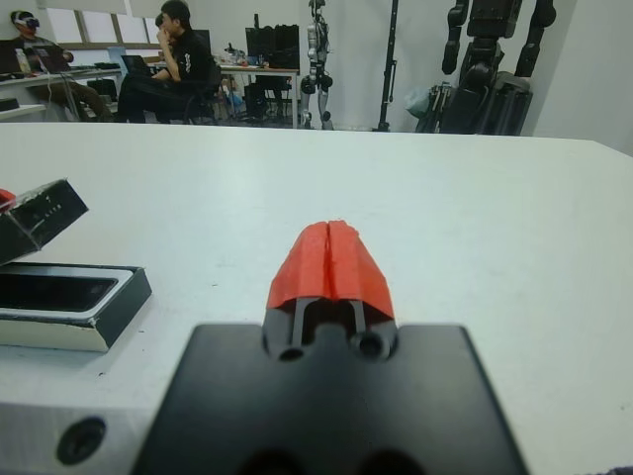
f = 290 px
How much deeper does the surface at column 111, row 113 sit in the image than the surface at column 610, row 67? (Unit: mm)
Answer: 1124
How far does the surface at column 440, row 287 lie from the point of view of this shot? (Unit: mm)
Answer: 205
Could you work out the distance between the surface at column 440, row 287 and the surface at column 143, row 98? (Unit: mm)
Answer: 2641
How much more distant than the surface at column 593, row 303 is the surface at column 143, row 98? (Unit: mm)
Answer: 1924
